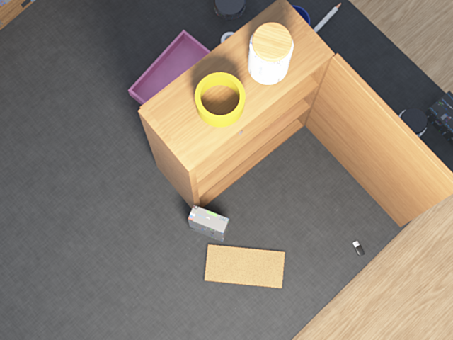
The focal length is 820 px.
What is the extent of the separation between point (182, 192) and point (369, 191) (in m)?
0.479

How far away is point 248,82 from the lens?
1619mm

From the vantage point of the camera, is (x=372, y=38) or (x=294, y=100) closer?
(x=294, y=100)

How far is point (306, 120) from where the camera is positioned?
6.902ft

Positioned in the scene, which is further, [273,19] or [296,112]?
[296,112]

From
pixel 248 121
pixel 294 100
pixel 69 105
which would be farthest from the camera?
pixel 69 105

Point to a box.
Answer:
[208,223]

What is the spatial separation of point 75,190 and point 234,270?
1.495ft

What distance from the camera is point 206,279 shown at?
204.0 centimetres

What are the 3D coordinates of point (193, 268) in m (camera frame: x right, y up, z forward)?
(-0.083, -0.248, 2.067)

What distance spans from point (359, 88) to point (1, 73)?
1.015 m

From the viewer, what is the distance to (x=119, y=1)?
221.4 centimetres

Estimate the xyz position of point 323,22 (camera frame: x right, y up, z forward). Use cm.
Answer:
(26.0, 39.4, 219.4)

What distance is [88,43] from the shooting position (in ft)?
7.178

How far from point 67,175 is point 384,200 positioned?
80.6 cm

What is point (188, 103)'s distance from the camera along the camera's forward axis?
161.0cm

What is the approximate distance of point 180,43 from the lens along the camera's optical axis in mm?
2187

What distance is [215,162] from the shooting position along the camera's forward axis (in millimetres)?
1760
